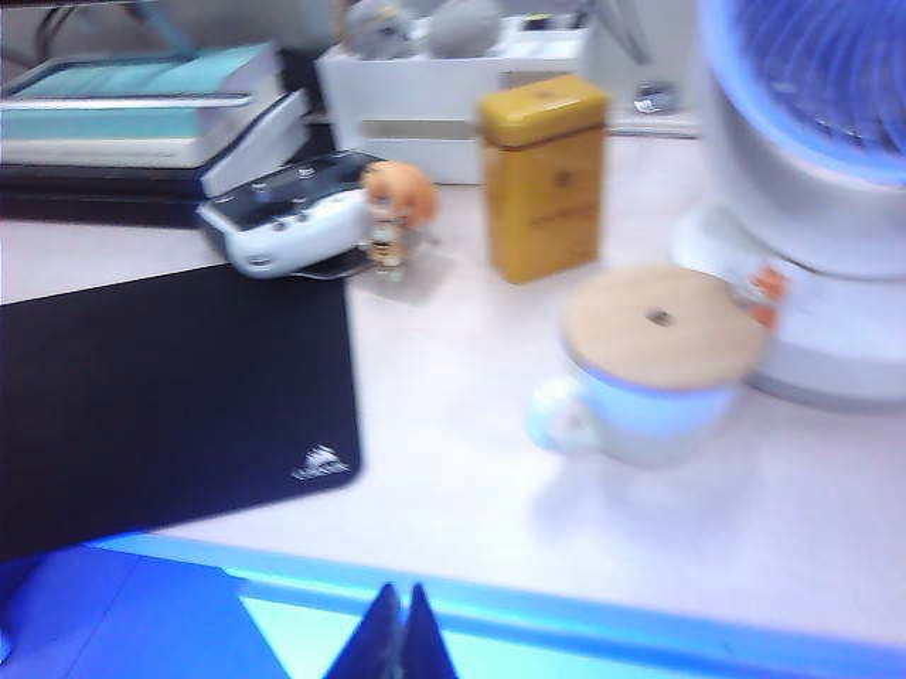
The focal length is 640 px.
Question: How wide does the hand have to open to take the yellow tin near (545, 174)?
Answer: 8.9 centimetres, roughly.

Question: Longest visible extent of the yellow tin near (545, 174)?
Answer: 14.1 centimetres, roughly.

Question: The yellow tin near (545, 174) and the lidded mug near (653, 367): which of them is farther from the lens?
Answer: Looks like the yellow tin.

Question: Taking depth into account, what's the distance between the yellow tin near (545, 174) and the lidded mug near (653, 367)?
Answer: Best guess: 19.7 centimetres.

